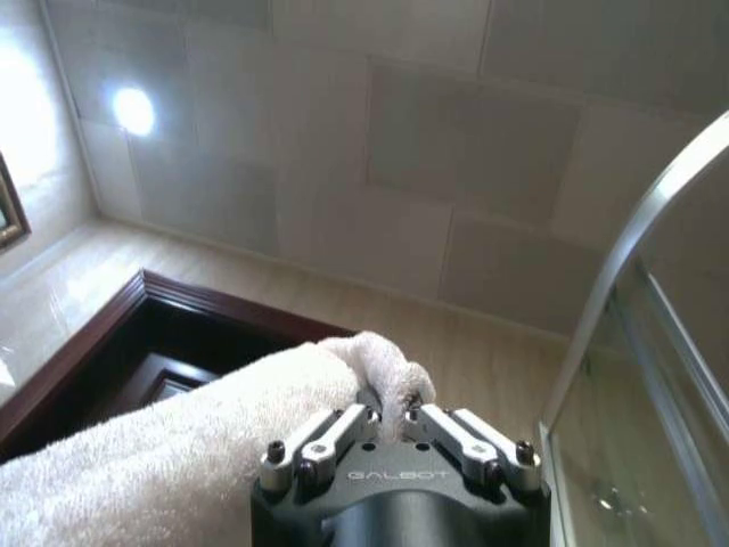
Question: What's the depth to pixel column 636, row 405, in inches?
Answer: That's 27.3 in.

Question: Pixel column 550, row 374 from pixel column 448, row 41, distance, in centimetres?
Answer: Close to 80.4 cm.

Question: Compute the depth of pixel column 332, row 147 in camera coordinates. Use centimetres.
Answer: 118.1 cm.

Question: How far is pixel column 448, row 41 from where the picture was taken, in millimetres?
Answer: It's roughly 987 mm from the lens.

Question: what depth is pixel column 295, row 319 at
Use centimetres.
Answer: Around 118.8 cm.

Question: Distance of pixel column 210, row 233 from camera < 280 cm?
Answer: Yes

